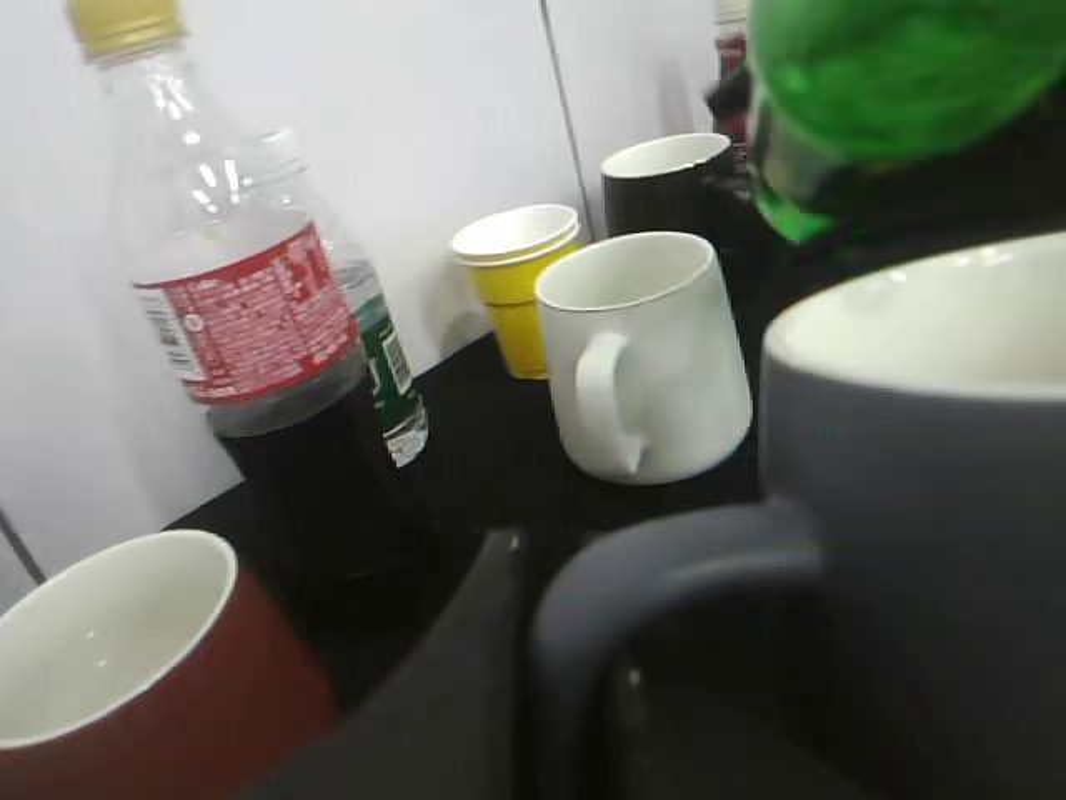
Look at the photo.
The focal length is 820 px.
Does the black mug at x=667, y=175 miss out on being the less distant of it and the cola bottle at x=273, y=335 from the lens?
yes
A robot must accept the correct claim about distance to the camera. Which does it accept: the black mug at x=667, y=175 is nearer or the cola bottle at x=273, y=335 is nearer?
the cola bottle is nearer
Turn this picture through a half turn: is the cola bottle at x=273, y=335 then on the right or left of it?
right
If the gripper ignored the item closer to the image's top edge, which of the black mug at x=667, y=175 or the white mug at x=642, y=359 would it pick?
the white mug
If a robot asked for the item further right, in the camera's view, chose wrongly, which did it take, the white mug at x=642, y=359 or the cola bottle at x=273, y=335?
the cola bottle
